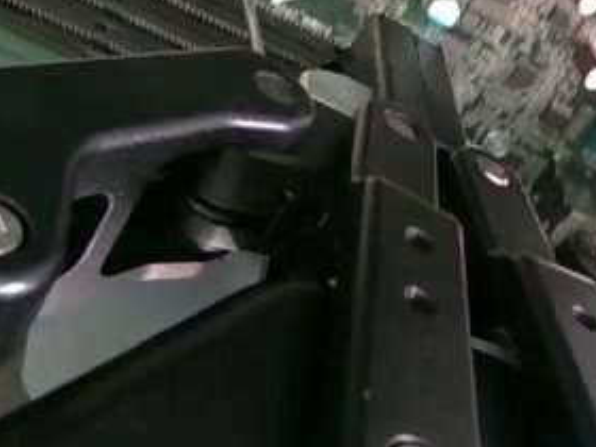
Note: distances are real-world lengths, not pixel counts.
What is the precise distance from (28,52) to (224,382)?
0.580 feet

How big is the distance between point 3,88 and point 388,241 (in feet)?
0.141

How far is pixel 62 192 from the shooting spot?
0.260 feet

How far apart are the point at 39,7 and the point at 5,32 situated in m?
0.013

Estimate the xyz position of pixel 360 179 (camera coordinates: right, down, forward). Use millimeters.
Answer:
(7, -5, 100)

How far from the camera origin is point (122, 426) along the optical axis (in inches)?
2.60

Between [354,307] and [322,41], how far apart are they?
5.93 inches

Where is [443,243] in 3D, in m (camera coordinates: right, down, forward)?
(0.016, 0.002, 0.093)

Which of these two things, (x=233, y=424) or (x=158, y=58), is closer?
(x=233, y=424)

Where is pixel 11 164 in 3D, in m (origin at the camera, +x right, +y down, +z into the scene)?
(-0.027, -0.006, 0.079)

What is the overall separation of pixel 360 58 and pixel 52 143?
74 millimetres

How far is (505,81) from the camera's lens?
0.225 m

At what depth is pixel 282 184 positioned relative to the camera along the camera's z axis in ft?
0.360

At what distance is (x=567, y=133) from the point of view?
233 mm

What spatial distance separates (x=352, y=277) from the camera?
0.276 ft

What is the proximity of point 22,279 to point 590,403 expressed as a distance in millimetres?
52

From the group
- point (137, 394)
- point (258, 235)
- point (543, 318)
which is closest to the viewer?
point (137, 394)

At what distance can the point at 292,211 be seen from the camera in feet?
0.371

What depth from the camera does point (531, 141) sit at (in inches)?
9.31

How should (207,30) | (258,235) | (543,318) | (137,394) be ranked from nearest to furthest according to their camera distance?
(137,394) < (543,318) < (258,235) < (207,30)

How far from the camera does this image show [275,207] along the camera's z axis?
11.1 centimetres

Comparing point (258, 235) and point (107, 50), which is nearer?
point (258, 235)

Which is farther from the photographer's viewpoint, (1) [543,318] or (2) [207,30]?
(2) [207,30]
